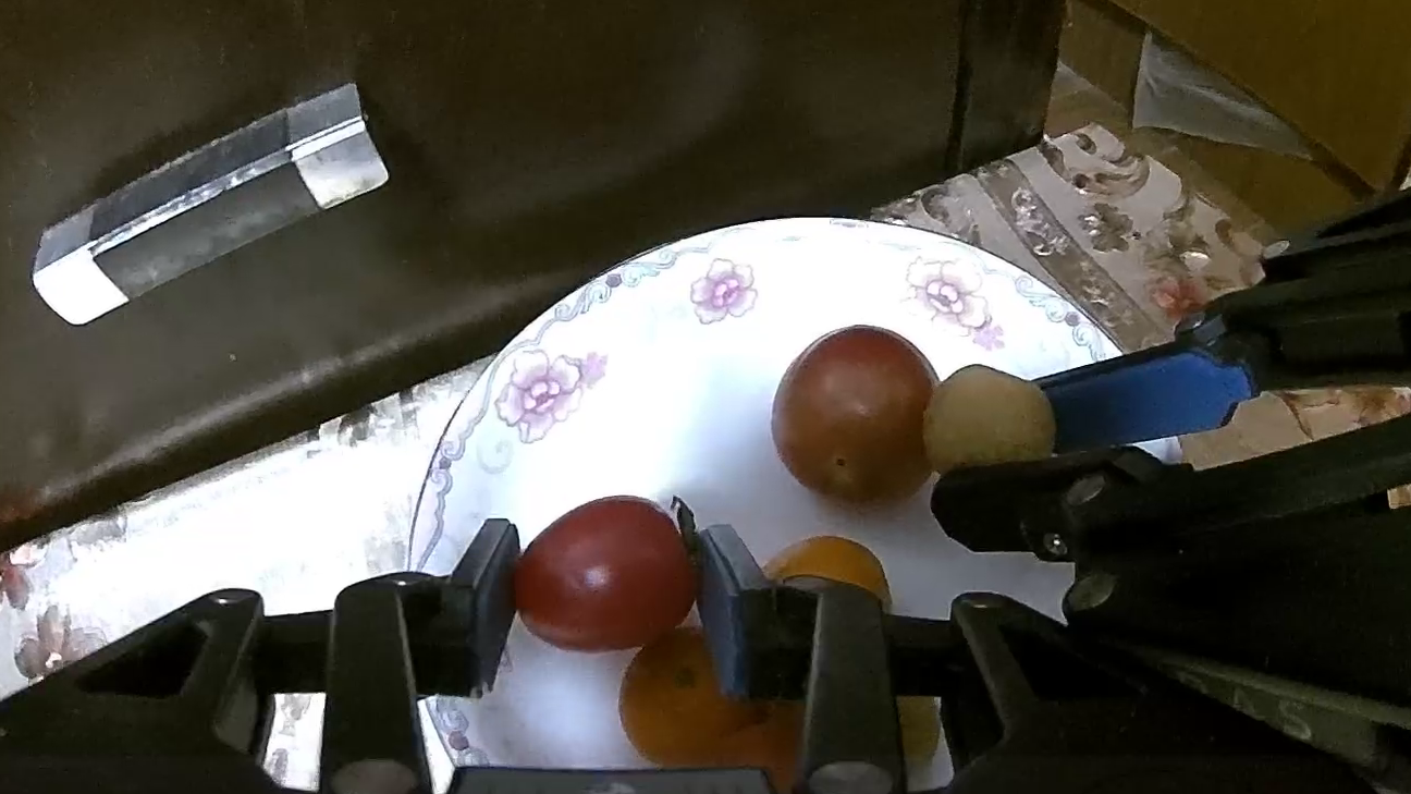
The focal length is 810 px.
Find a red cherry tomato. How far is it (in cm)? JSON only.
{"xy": [603, 572], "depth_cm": 13.6}
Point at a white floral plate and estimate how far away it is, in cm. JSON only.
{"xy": [603, 347], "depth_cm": 21.6}
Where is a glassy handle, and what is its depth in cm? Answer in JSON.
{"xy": [210, 203], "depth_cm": 16.0}
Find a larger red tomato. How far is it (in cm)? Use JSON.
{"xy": [854, 410], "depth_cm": 17.0}
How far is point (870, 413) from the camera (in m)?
0.169
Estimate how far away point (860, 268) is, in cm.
21.1
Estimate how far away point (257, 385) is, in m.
0.225
